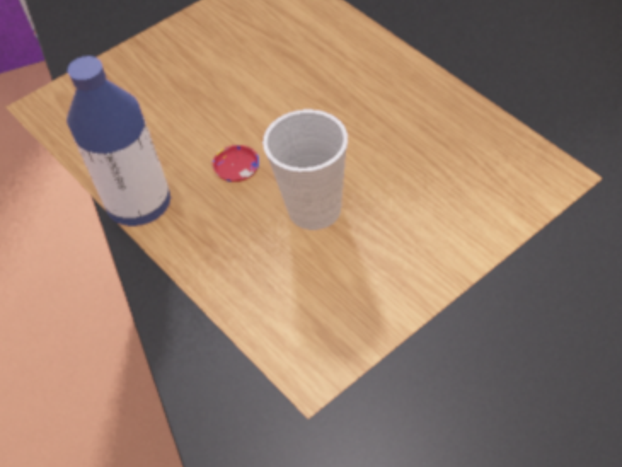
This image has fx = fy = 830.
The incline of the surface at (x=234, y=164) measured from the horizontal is 1 degree.
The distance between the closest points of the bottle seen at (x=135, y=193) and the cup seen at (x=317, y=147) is 11.5 centimeters.
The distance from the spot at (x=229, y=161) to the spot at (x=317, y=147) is 12.4 centimeters.
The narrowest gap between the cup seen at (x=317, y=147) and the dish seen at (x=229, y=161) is 5.1 centimeters.
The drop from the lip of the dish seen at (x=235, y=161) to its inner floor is 0.8 centimeters.
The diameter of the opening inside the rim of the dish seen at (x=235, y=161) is 4.7 centimeters.
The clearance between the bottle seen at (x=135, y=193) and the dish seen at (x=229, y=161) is 5.1 centimeters.
